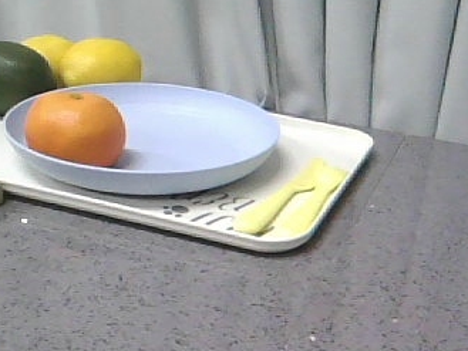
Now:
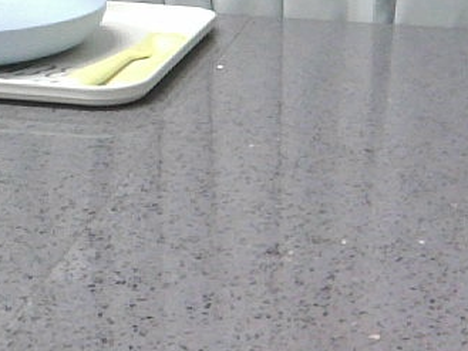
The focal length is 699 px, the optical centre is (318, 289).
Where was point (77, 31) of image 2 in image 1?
[251, 165]
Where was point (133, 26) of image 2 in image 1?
[297, 147]
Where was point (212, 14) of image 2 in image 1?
[371, 141]
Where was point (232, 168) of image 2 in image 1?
[381, 347]
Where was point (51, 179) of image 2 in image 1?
[223, 344]
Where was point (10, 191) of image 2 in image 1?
out of view
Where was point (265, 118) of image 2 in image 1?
[413, 282]
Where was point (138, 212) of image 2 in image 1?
out of view
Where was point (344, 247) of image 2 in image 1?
out of view
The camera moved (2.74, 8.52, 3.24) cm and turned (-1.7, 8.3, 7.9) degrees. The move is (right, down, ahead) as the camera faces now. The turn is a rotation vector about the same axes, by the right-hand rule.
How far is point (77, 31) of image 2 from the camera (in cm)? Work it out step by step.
In image 1: (251, 165)
Lens distortion: small
With the camera's turn undone = (251, 165) rotated by (1.7, -8.3, -7.9) degrees = (128, 158)
Parallax in y = 158 − 31 = 127 px
Pixels from centre = 158 − 289 = -131 px
Depth = (focal length × move down − pixels from centre × move ahead) ÷ parallax = (699 × 8.52 − (-131) × 3.24) ÷ 127 = (5955.48 − (-424.44)) ÷ 127 = 6379.92 ÷ 127 = 50.2 cm
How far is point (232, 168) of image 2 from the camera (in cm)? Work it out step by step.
In image 1: (381, 347)
Lens distortion: small
With the camera's turn undone = (381, 347) rotated by (1.7, -8.3, -7.9) degrees = (286, 324)
Parallax in y = 324 − 168 = 156 px
Pixels from centre = 324 − 289 = 35 px
Depth = (focal length × move down − pixels from centre × move ahead) ÷ parallax = (699 × 8.52 − 35 × 3.24) ÷ 156 = (5955.48 − 113.4) ÷ 156 = 5842.08 ÷ 156 = 37.4 cm
